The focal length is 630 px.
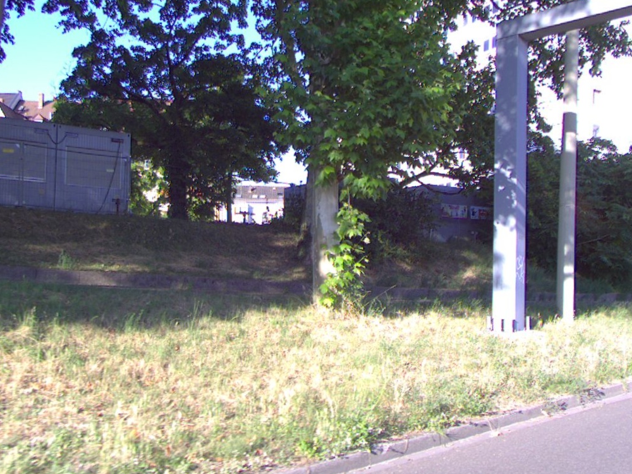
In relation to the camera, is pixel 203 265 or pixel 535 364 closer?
pixel 535 364

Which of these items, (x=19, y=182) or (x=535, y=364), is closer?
(x=535, y=364)

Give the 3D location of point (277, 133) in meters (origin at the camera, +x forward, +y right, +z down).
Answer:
(10.15, -0.63, -1.59)

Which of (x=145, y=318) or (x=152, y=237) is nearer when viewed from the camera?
(x=145, y=318)

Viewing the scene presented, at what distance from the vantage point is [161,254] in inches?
697

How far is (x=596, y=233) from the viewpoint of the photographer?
28904mm

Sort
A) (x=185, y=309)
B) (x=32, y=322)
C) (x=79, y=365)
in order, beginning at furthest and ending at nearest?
1. (x=185, y=309)
2. (x=32, y=322)
3. (x=79, y=365)

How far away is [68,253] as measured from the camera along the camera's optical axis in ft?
46.0

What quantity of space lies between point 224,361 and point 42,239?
34.5ft

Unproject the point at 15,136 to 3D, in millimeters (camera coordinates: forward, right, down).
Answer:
(18670, -9365, -3031)

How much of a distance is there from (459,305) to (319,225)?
437cm

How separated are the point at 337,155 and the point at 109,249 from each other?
368 inches

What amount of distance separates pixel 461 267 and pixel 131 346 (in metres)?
19.5

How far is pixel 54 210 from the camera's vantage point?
17960mm

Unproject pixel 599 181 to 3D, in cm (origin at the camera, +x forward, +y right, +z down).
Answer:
(3041, 1259, -237)

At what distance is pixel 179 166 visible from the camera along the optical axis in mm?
21699

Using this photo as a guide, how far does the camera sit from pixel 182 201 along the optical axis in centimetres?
2170

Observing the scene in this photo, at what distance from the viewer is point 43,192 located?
19057mm

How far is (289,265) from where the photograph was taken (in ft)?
65.0

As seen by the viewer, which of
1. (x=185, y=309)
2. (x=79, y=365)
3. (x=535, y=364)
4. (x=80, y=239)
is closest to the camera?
(x=79, y=365)

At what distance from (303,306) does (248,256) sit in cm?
887

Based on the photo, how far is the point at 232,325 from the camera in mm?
9382

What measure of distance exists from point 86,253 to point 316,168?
26.8ft
